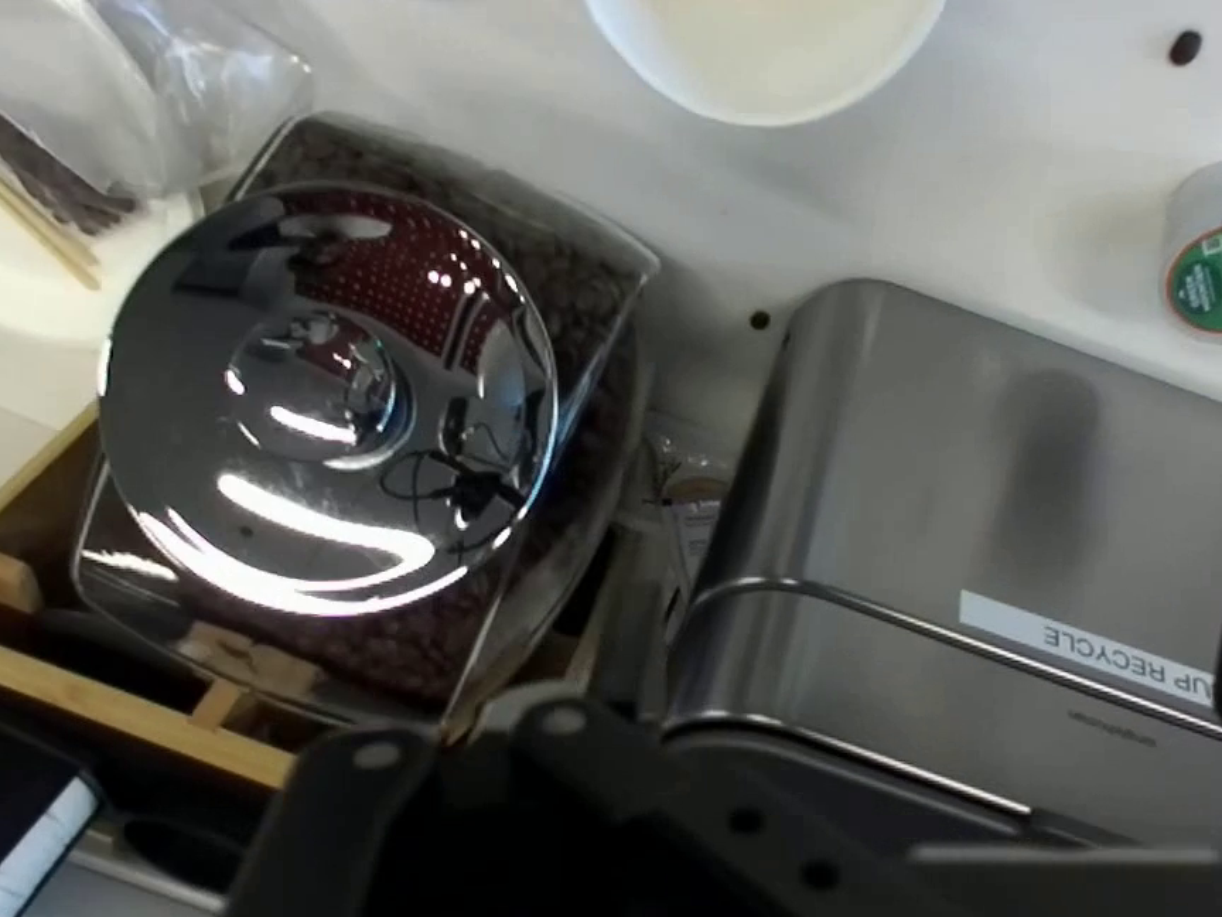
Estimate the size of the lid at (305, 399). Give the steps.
Physical size ≈ 12.4 cm
Endpoints: (101, 399), (555, 399)
Apparent size = 555 - 101 = 454 px
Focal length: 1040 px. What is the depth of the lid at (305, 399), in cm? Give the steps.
Depth = focal length · physical size / apparent size = 1040 · 12.4 / 454 = 28.4 cm
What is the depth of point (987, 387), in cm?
37.5
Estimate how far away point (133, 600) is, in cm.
33.8
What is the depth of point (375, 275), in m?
0.304
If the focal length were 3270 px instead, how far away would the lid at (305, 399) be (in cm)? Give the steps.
Depth = focal length · physical size / apparent size = 3270 · 12.4 / 454 = 89.3 cm
